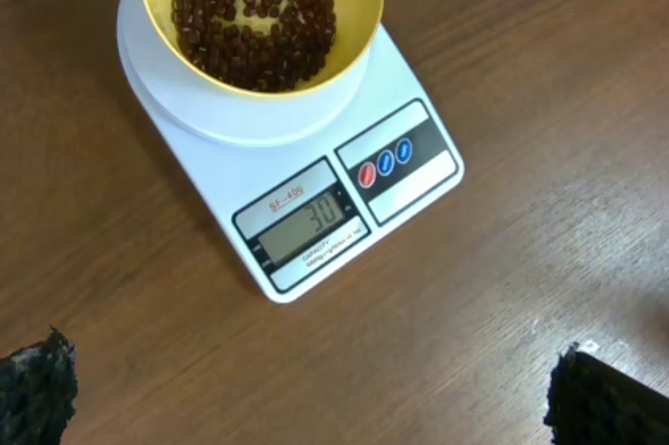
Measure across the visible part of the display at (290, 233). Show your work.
True span ≈ 5.1 cm
Endpoints: (266, 250), (337, 204)
Span in pixels = √((337 - 266)² + (250 - 204)²) = 85 px
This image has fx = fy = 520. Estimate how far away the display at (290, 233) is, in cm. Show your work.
Depth = focal length · true span / span in pixels = 520 · 5.1 / 85 = 31.2 cm
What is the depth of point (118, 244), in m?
0.30
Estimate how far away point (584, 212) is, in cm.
37.1
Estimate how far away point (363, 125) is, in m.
0.32
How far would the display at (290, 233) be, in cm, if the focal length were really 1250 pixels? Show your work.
Depth = focal length · true span / span in pixels = 1250 · 5.1 / 85 = 75.0 cm
